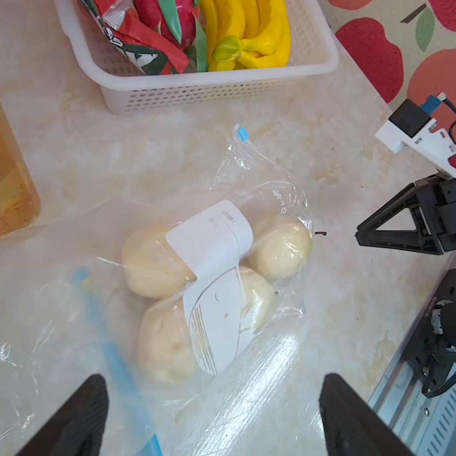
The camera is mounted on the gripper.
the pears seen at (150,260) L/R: left
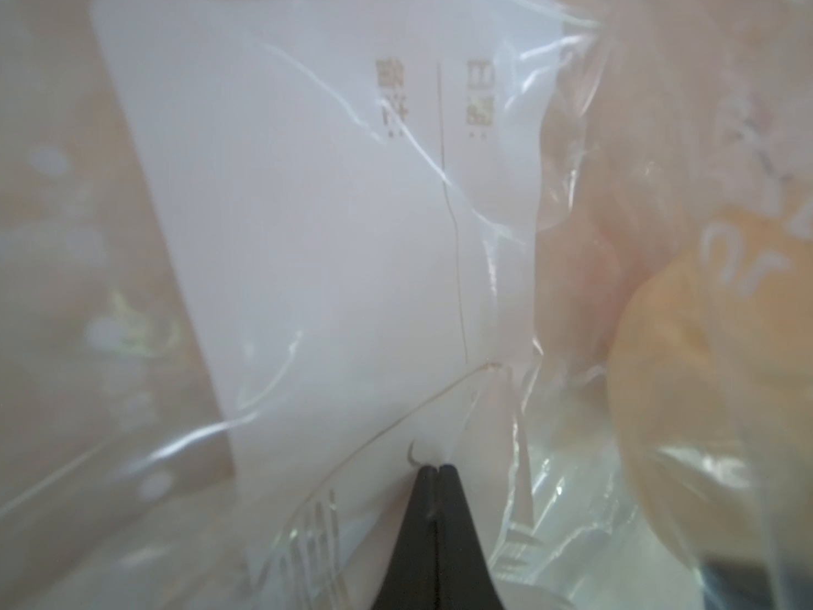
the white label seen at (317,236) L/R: left
